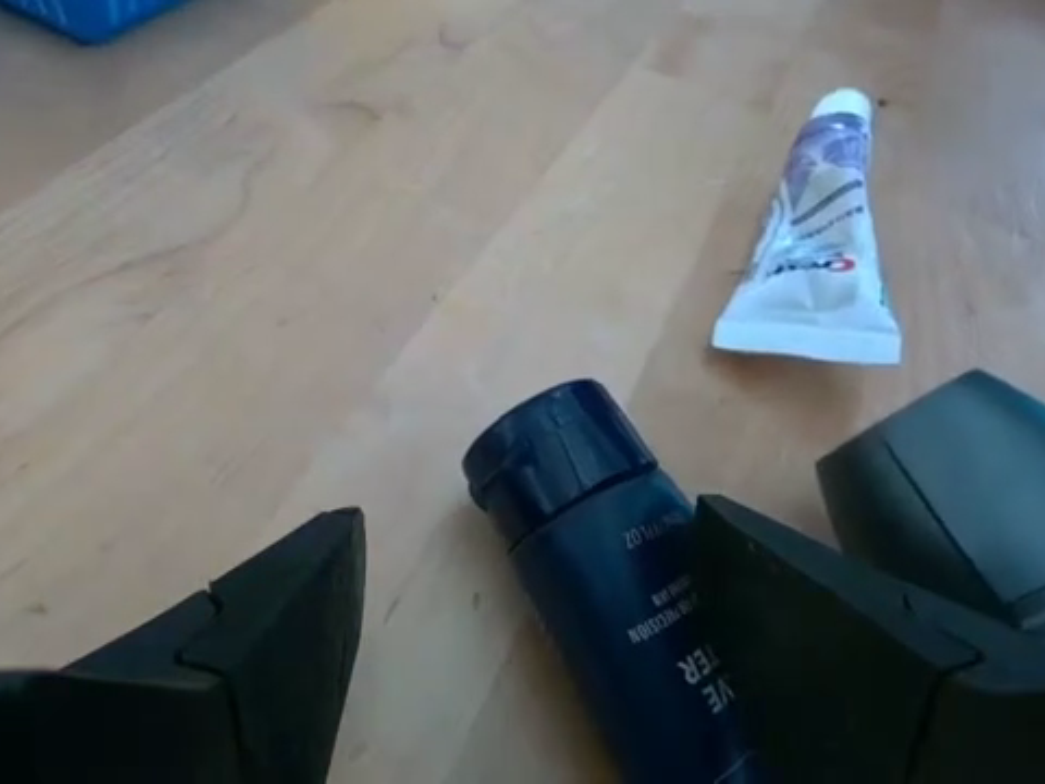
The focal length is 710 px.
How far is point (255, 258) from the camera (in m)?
0.153
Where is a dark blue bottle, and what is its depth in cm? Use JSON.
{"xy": [617, 578], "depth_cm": 10.1}
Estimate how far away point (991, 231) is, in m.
0.197
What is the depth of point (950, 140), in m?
0.221
